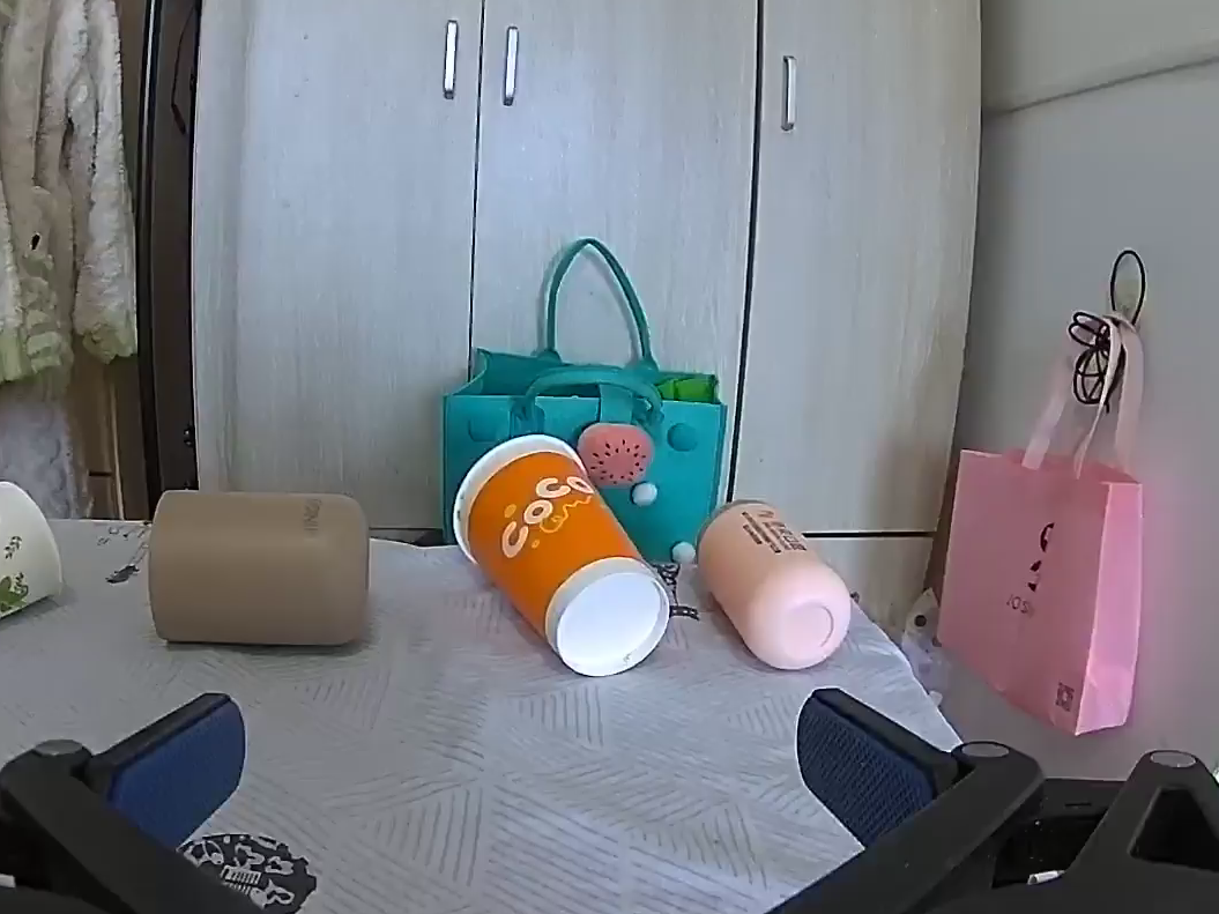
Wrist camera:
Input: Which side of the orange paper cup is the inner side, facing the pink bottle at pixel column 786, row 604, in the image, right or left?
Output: right
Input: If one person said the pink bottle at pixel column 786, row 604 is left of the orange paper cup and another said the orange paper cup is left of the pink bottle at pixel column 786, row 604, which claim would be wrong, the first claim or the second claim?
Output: the first claim
